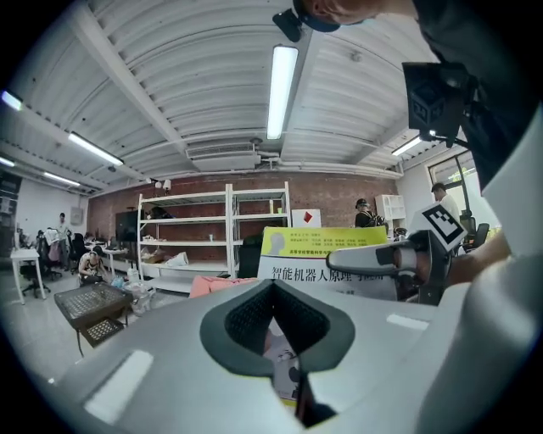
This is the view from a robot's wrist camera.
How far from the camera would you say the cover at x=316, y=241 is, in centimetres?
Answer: It's roughly 16.1 centimetres from the lens.
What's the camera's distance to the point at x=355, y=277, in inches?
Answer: Maybe 4.9 inches.
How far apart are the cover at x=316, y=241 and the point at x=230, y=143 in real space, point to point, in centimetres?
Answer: Approximately 233.8 centimetres.
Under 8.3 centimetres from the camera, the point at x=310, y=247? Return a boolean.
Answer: false
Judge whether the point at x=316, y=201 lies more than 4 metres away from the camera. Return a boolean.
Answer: false
